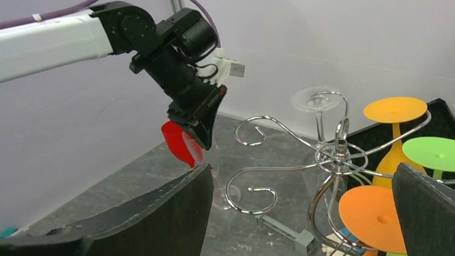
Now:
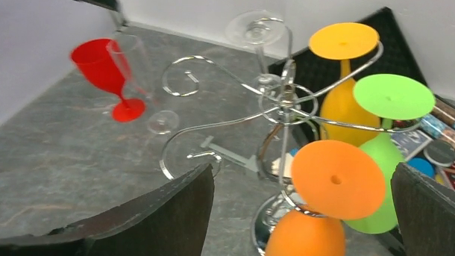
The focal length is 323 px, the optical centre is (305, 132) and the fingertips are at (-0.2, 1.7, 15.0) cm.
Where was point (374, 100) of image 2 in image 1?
[423, 156]
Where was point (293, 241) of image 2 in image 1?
out of view
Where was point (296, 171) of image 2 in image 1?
[344, 208]
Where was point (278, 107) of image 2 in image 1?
[332, 160]
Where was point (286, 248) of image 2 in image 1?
out of view
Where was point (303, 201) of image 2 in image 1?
[352, 232]
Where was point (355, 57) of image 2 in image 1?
[404, 121]
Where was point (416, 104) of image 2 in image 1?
out of view
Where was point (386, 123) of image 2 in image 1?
[435, 175]
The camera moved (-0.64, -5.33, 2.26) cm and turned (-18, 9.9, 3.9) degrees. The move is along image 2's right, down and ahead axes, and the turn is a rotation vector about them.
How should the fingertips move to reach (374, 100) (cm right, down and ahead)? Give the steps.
In image 1: (423, 156)
Lens distortion: small
Without the rotation = (423, 156) rotated by (18, -9.9, -3.9) degrees = (363, 48)
Parallax in y = 48 - 100 = -52 px
Pixels from centre = 48 - 132 = -84 px
Depth = (focal length * move down - pixels from centre * move ahead) / parallax = (323 * (-5.33) - (-84) * 2.26) / (-52) = (-1721.59 - (-189.84)) / (-52) = -1531.75 / (-52) = 29.5 cm
Right of the camera = (x - centre x) * depth / focal length = (374 - 305) * 29.5 / 323 = 6.3 cm
Down from the camera = (y - centre y) * depth / focal length = (100 - 132) * 29.5 / 323 = -2.9 cm
Offset = (right, down, depth) - fingertips = (6.3, -2.9, 29.5) - (-0.2, 1.7, 15.0) = (6.5, -4.6, 14.5) cm
Between the fingers? no
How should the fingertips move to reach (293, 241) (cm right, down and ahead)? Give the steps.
In image 1: out of view, so can't triangulate
Depth by eye ~ 29.3 cm
Right of the camera = (x - centre x) * depth / focal length = (293 - 305) * 29.3 / 323 = -1.1 cm
Down from the camera = (y - centre y) * depth / focal length = (241 - 132) * 29.3 / 323 = 9.9 cm
Offset = (right, down, depth) - fingertips = (-1.1, 9.9, 29.3) - (-0.2, 1.7, 15.0) = (-0.9, 8.2, 14.3) cm
Between the fingers? no
